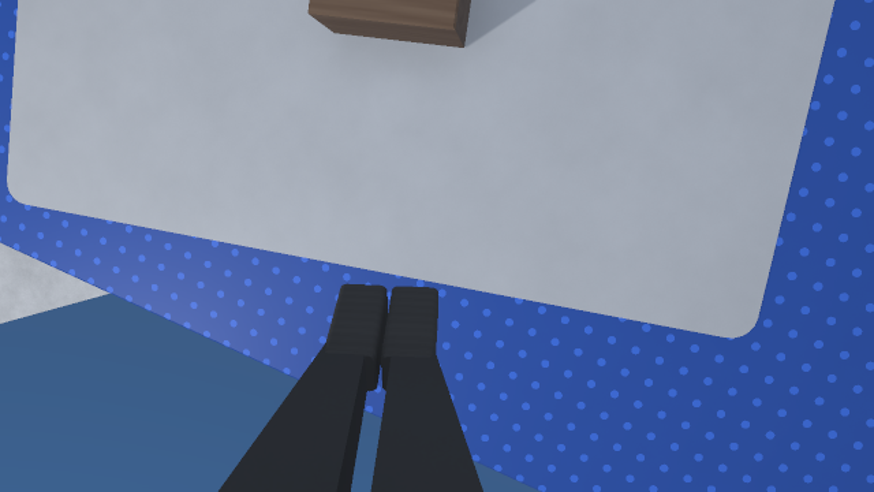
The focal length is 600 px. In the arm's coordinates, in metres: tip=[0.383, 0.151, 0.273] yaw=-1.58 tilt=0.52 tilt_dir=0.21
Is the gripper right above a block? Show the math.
Block: at (396, 19)
Where the gripper would land: (482, 220)
Gap right in the image ≈ -0.052 m
Gap up in the image ≈ 0.122 m
Image right, in the arm's axes = (cos(yaw), sin(yaw)) = (cos(-1.58), sin(-1.58)) = (-0.009, -1.000)
Image up, in the arm's axes = (-sin(yaw), cos(yaw)) = (1.000, -0.009)
Move = gap right · image right + gap up · image up = -0.052 · (-0.009, -1.000) + 0.122 · (1.000, -0.009) = (0.122, 0.051) m
Goal = tip + move = (0.383, 0.151) + (0.122, 0.051) = (0.505, 0.202) m
Length of the move = √(0.122² + 0.051²) = 0.132 m
Lined up (within 0.02 m)? 0.132 ≥ 0.02, so no
